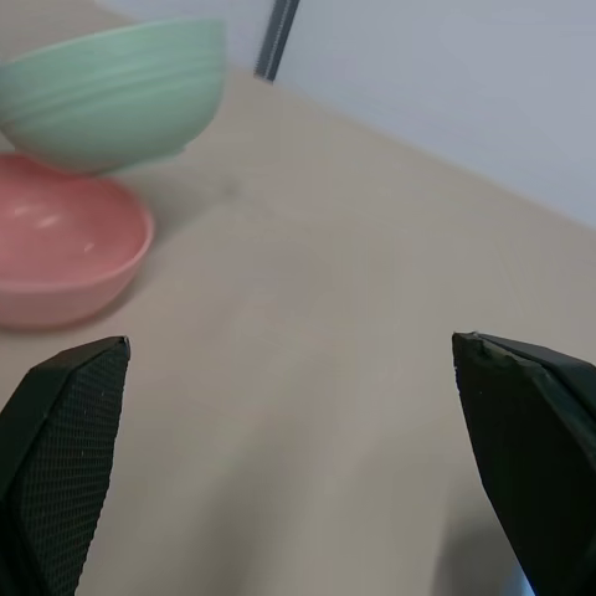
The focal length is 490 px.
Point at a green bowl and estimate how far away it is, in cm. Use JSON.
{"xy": [111, 99], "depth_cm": 23.3}
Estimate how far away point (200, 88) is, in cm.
25.9
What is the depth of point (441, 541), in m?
0.244
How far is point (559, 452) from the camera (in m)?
0.065
